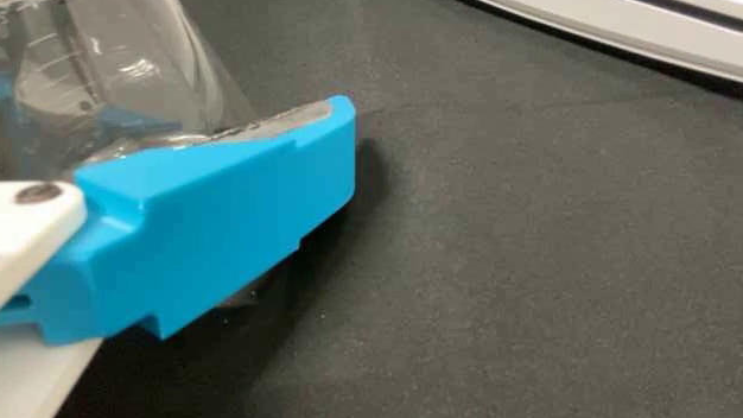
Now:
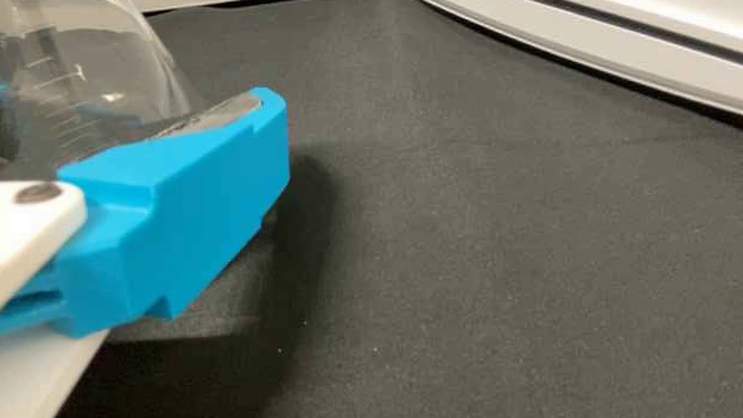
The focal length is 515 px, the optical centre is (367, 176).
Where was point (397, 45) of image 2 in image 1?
[357, 8]
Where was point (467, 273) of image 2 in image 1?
[418, 237]
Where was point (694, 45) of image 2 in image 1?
[654, 1]
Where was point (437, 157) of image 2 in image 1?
[394, 121]
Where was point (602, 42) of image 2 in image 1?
[563, 0]
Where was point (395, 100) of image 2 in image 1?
[354, 64]
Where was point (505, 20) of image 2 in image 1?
out of view
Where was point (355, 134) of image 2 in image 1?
[311, 100]
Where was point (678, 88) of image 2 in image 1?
[638, 46]
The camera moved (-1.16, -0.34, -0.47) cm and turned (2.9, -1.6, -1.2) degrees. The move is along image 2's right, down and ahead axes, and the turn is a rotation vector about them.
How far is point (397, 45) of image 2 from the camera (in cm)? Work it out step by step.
Same point in image 1: (357, 8)
Lens distortion: small
Corrected for the turn = (357, 8) rotated by (-2.9, 1.6, 1.2) degrees = (375, 36)
Shift in x = 375 − 397 = -22 px
Pixels from centre = 375 − 367 = 8 px
Depth = (focal length × move right − pixels from centre × move ahead) ÷ shift = (515 × (-1.16) − 8 × (-0.47)) ÷ (-22) = (-597.4 − (-3.76)) ÷ (-22) = -593.64 ÷ (-22) = 27.0 cm
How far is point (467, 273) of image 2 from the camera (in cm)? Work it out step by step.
Same point in image 1: (418, 237)
Lens distortion: small
Corrected for the turn = (418, 237) rotated by (-2.9, 1.6, 1.2) degrees = (431, 265)
Shift in x = 431 − 467 = -36 px
Pixels from centre = 431 − 367 = 64 px
Depth = (focal length × move right − pixels from centre × move ahead) ÷ shift = (515 × (-1.16) − 64 × (-0.47)) ÷ (-36) = (-597.4 − (-30.08)) ÷ (-36) = -567.32 ÷ (-36) = 15.8 cm
